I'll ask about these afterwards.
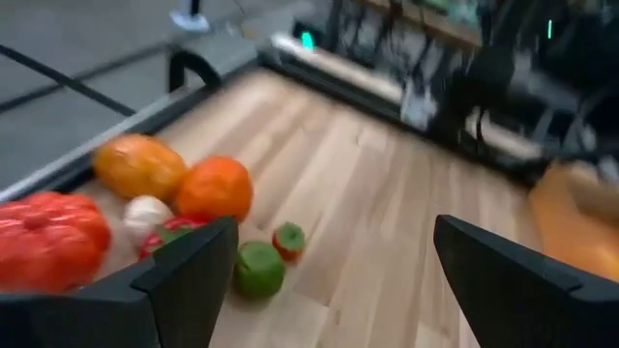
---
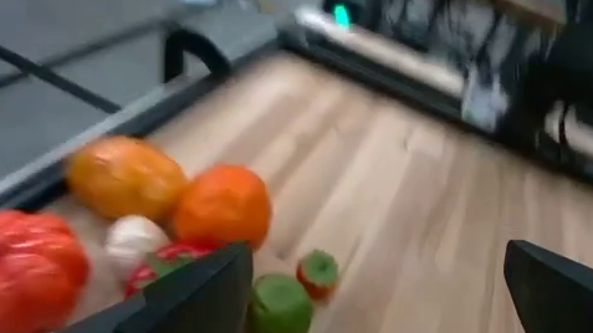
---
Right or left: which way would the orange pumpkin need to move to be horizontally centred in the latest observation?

right

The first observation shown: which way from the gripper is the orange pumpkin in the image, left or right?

left

